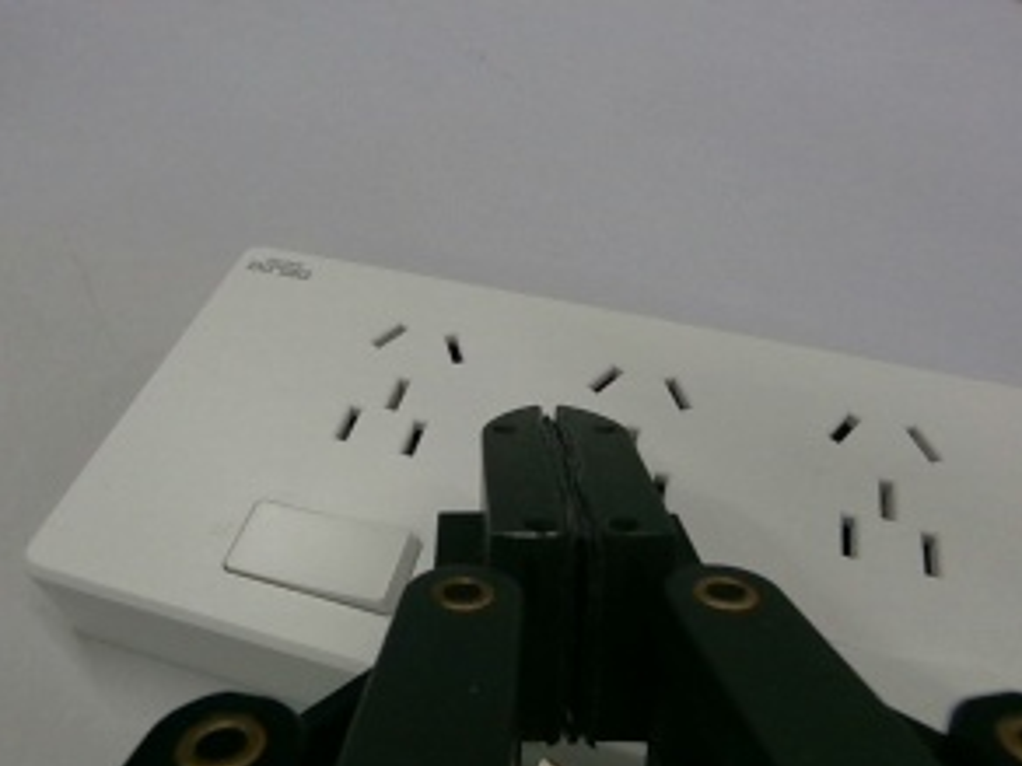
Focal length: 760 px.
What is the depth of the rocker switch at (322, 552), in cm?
12.3
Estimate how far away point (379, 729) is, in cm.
5.5
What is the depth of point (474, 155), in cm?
23.7
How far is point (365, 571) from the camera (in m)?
0.119
